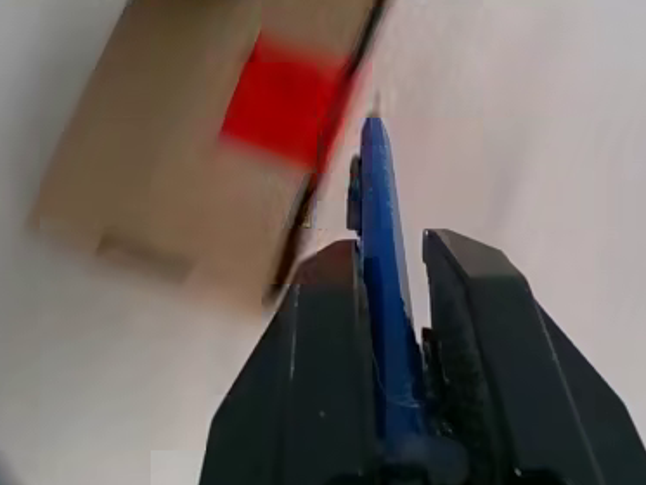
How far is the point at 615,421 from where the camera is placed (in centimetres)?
6.4

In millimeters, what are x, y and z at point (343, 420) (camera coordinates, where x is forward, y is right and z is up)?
(62, 2, -16)

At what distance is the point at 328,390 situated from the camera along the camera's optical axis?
0.065 m

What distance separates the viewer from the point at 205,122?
0.234 meters

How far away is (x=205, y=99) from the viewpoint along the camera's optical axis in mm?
235

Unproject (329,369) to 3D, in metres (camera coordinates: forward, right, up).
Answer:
(0.067, 0.001, -0.012)

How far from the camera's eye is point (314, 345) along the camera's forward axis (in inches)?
2.76

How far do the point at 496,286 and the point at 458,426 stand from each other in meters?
0.016

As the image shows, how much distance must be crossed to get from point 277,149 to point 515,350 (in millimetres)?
171

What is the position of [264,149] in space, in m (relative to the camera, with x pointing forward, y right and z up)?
(0.230, -0.020, 0.031)

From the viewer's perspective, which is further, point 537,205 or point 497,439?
point 537,205

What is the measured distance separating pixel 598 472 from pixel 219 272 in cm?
17.6

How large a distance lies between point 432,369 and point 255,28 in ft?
0.615

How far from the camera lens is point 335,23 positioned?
23.7 centimetres

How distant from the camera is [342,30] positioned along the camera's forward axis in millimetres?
236

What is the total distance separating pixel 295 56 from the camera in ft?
0.770

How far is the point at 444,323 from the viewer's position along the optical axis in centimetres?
7.7

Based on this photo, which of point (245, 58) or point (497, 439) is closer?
point (497, 439)

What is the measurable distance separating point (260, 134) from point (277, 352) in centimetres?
16.7

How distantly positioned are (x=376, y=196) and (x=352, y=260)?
24 mm
